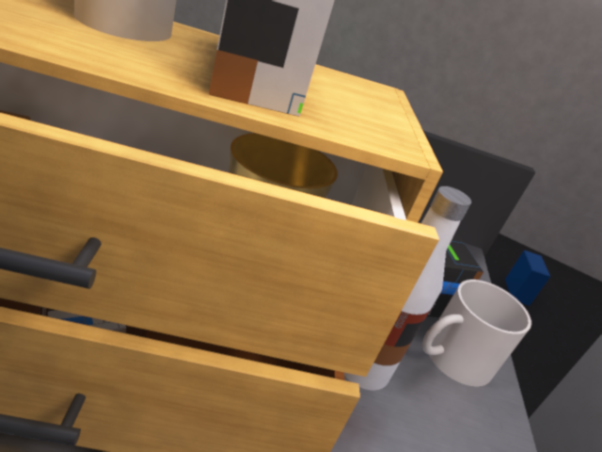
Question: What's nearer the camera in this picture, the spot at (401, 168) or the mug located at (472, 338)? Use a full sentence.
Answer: Depth-wise, of the spot at (401, 168) and the mug located at (472, 338), the nearer is the spot at (401, 168).

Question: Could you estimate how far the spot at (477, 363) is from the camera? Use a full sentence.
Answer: Judging by eye, the spot at (477, 363) is 55.8cm from the camera.

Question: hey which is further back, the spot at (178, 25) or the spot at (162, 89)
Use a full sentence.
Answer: Depth comparison of the spot at (178, 25) and the spot at (162, 89): the farther is the spot at (178, 25).

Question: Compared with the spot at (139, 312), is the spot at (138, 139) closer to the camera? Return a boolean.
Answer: False

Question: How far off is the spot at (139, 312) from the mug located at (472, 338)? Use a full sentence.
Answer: Measured in 3D, the distance from the mug located at (472, 338) to the spot at (139, 312) is 38.0cm.

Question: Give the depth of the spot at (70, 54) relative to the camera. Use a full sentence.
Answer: Relative to the camera, the spot at (70, 54) sits at a depth of 32.1cm.

